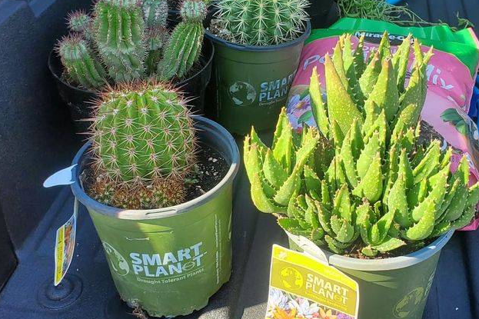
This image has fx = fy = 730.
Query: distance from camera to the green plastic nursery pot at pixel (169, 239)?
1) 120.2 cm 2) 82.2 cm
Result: 2
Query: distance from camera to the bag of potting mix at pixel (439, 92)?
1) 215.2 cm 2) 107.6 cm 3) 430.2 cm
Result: 2
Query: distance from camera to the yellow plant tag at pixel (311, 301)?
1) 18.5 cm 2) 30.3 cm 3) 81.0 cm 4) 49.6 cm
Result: 3
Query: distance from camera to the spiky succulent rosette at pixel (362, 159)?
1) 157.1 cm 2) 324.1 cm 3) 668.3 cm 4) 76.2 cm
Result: 4
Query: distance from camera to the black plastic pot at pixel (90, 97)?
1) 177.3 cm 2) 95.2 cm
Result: 2
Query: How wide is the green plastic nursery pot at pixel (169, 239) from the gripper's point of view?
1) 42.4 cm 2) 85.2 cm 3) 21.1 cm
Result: 3
